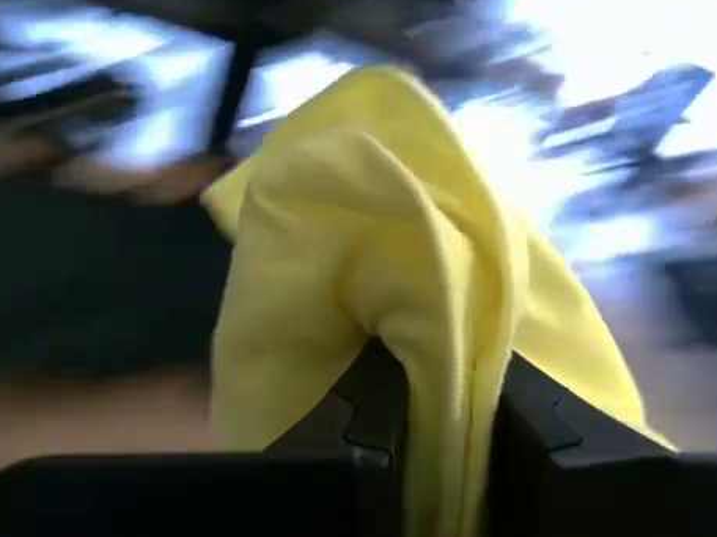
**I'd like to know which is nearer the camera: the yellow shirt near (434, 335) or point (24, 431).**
Between the yellow shirt near (434, 335) and point (24, 431), the one that comes first in depth is the yellow shirt near (434, 335).

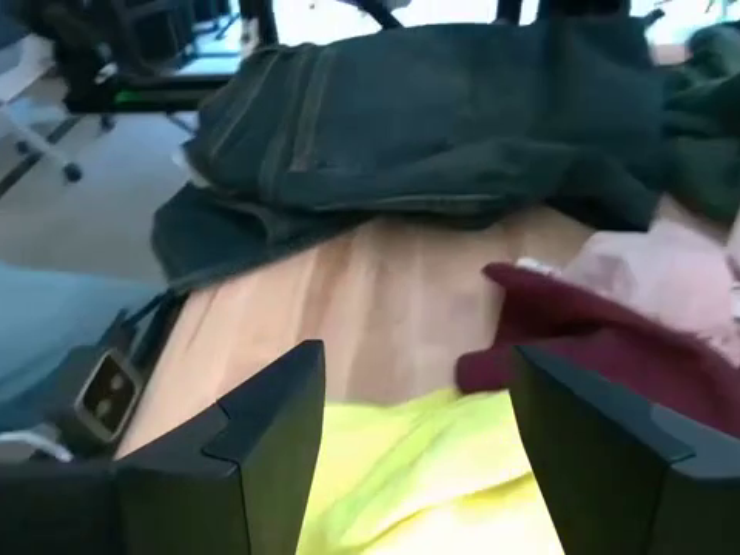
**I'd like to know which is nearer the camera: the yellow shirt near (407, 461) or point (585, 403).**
Between the yellow shirt near (407, 461) and point (585, 403), the one that comes first in depth is point (585, 403).

